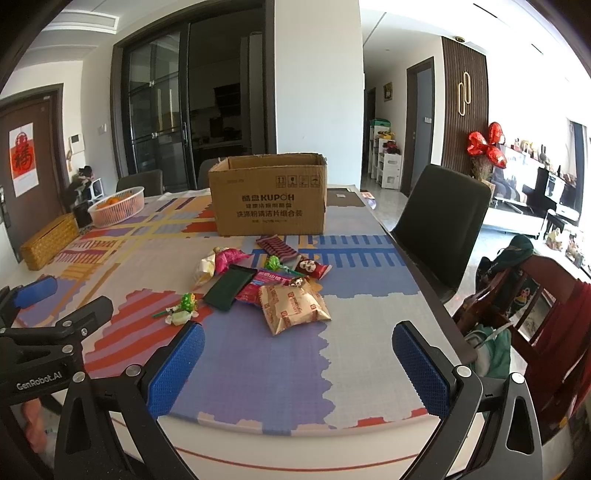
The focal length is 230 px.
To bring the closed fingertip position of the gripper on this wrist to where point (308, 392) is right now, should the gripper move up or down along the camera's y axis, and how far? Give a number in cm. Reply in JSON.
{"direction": "down", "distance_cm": 9.9}

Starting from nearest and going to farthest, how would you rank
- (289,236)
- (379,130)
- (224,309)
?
(224,309) → (289,236) → (379,130)

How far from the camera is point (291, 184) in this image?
0.414 metres

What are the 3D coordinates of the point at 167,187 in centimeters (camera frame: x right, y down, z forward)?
(-120.7, -61.0, 177.2)

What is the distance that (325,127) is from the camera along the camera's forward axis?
136.9cm

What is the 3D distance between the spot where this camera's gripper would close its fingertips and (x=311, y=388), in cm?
12.0

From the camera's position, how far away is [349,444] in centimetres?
14.4

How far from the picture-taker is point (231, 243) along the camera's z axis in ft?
1.501

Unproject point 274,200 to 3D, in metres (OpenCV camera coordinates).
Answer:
(-0.047, -0.105, 0.434)

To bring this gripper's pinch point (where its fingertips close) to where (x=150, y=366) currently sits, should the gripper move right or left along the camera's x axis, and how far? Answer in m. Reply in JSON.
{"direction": "left", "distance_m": 0.056}

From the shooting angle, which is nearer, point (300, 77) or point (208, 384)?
point (208, 384)

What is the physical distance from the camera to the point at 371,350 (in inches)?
9.27

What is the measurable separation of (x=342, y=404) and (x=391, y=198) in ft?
10.991

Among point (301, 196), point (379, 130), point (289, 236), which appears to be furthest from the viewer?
point (379, 130)

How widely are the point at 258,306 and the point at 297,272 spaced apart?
3.55 inches

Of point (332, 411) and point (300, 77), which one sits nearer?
point (332, 411)

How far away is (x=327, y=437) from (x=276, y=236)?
37.7 centimetres

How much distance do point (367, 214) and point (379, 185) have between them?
348.5cm

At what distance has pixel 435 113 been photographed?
194.3 centimetres

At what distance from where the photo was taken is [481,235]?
2.036 m

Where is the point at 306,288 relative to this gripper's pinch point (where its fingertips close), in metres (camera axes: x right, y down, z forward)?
(0.010, 0.011, 0.188)

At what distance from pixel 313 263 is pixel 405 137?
141.24 inches

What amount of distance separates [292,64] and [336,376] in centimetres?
166.5

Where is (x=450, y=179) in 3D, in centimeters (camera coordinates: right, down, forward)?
(55.0, -27.1, 65.9)

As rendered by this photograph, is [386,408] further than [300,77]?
No

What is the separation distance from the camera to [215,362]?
8.82 inches

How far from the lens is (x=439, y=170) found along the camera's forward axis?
0.717 meters
